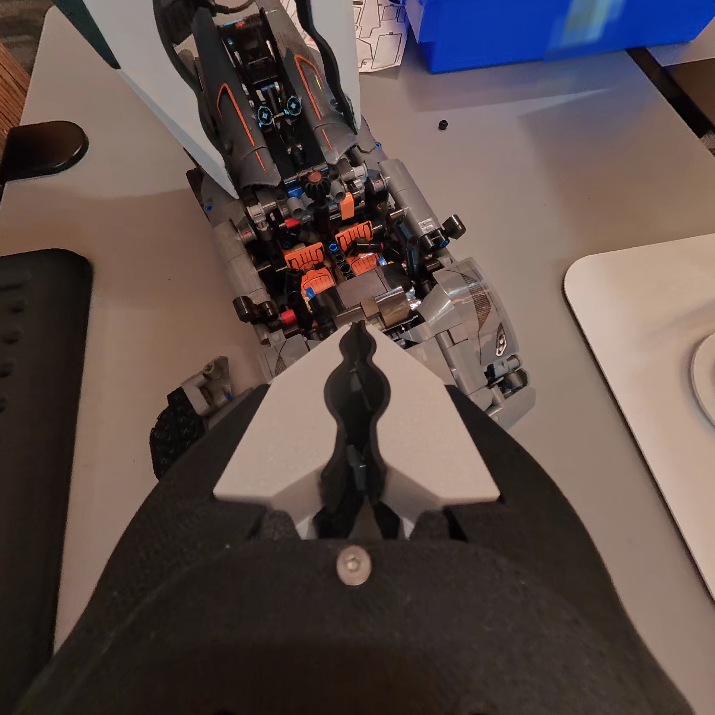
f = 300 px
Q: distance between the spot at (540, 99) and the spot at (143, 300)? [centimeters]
38.0
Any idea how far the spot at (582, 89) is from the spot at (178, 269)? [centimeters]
39.1
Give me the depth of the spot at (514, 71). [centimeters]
28.8
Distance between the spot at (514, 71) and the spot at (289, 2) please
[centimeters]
24.9
